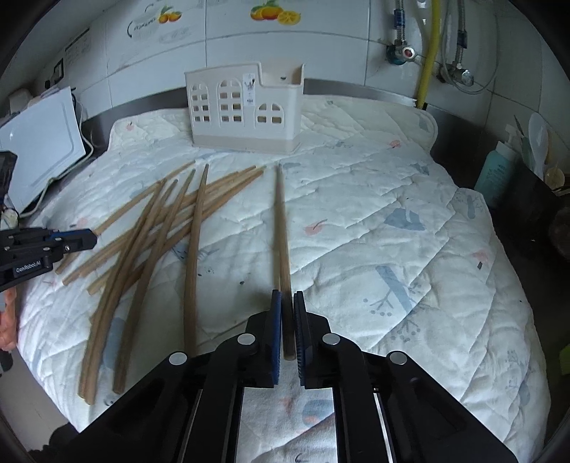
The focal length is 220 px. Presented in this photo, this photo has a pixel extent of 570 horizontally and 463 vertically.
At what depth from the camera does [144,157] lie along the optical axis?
0.32 m

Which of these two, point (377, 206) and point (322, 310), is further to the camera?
point (377, 206)

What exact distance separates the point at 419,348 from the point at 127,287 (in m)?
0.21

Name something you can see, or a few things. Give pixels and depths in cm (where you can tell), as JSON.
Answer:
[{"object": "yellow hose", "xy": [431, 53]}, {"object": "holder", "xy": [245, 110], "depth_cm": 27.3}, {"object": "white board", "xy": [42, 142]}, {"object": "teal bottle", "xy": [495, 177]}]

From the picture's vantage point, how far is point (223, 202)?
0.692ft

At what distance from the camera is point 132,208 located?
0.21 m

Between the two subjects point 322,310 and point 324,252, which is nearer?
point 322,310

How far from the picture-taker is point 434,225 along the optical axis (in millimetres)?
192

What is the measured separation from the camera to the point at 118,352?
9.7 centimetres

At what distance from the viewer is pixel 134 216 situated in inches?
7.84

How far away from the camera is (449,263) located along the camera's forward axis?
0.16 m

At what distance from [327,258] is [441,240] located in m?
0.12

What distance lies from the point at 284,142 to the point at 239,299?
0.809 ft

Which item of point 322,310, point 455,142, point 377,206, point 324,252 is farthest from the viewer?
point 455,142

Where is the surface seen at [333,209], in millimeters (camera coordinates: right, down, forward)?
(47, -31, 207)

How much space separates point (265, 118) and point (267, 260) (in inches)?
8.85

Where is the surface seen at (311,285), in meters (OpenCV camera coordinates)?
(0.018, 0.029, 0.145)

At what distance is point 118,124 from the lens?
39.1cm
